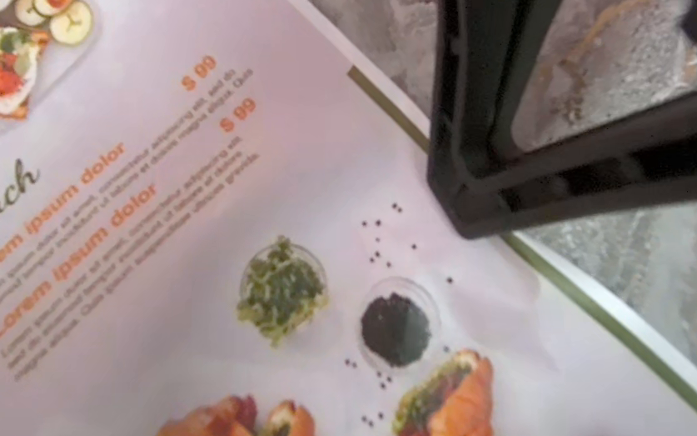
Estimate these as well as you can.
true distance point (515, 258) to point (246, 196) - 58 mm
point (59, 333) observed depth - 119 mm
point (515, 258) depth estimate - 112 mm
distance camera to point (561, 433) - 104 mm
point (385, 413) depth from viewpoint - 108 mm
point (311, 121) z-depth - 125 mm
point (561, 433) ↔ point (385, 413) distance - 33 mm
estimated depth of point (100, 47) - 135 mm
